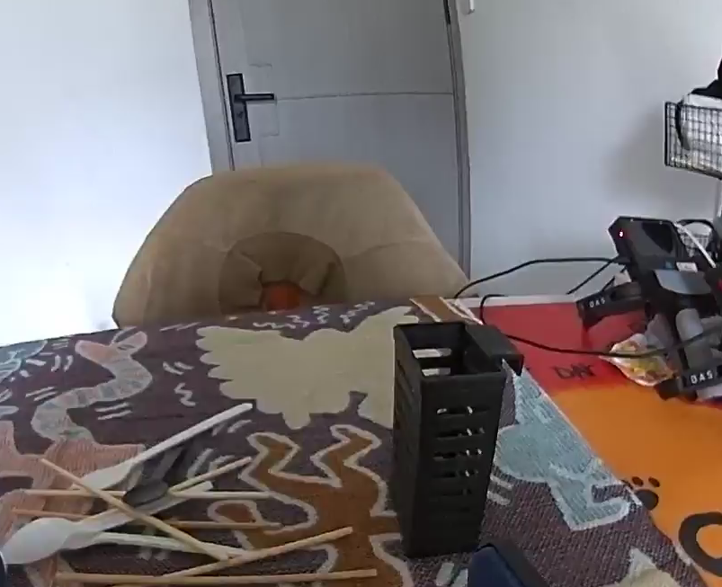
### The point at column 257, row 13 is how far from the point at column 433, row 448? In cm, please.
roughly 171.7 centimetres

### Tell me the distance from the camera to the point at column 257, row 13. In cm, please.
roughly 163.3 centimetres

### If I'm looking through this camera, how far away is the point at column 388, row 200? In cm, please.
roughly 84.2 centimetres

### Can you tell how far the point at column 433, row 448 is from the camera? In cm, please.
roughly 28.2 centimetres

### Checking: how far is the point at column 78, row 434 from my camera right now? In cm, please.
roughly 42.9 centimetres

